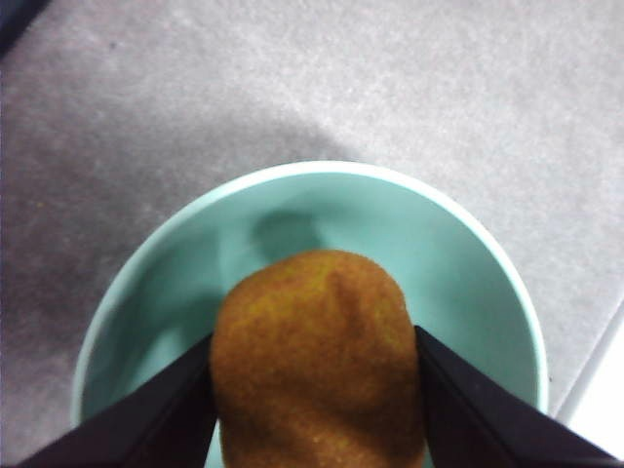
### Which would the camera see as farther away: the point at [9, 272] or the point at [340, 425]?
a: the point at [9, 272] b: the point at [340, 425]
a: the point at [9, 272]

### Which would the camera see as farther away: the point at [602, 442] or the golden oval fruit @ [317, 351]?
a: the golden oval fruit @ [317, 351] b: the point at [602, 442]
b: the point at [602, 442]

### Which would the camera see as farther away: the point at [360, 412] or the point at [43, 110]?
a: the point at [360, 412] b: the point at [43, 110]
b: the point at [43, 110]

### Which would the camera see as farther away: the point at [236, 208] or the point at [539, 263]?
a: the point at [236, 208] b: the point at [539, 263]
b: the point at [539, 263]

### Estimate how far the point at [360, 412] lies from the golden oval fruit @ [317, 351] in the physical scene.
1.7 cm

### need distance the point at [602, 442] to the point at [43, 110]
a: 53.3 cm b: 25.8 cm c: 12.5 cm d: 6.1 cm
b: 25.8 cm

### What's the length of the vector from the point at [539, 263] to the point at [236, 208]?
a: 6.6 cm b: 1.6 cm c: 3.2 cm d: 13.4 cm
d: 13.4 cm

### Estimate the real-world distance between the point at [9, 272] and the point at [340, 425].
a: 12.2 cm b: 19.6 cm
a: 12.2 cm

